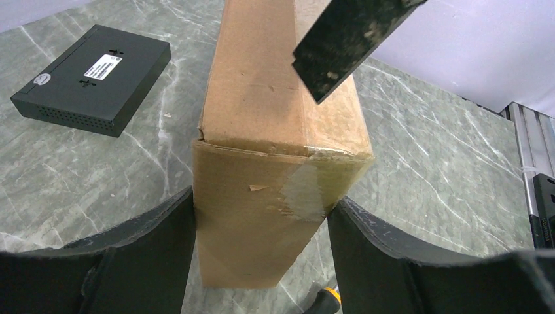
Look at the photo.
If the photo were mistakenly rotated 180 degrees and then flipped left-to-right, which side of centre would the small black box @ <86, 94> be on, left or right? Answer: Left.
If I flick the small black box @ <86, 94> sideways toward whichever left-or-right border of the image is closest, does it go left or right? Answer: Left.
